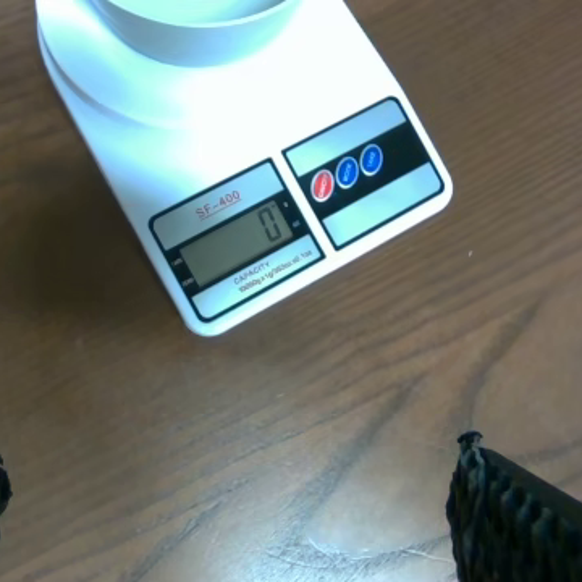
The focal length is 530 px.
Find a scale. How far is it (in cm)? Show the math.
Pixel: (265, 154)
Edge pixels: (107, 179), (366, 36)
Size in pixels = sqrt((366 - 107)**2 + (179 - 36)**2) = 296 px
Real size ~ 15.1 cm
Distance from the camera = focal length * real size / size in pixels = 530 * 15.1 / 296 = 27.0 cm
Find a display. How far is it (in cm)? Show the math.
Pixel: (257, 231)
Edge pixels: (189, 267), (284, 217)
Size in pixels = sqrt((284 - 189)**2 + (267 - 217)**2) = 107 px
Real size ~ 5.1 cm
Distance from the camera = focal length * real size / size in pixels = 530 * 5.1 / 107 = 25.3 cm
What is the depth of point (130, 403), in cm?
24.8
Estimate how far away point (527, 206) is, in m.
0.28
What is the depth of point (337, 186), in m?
0.26
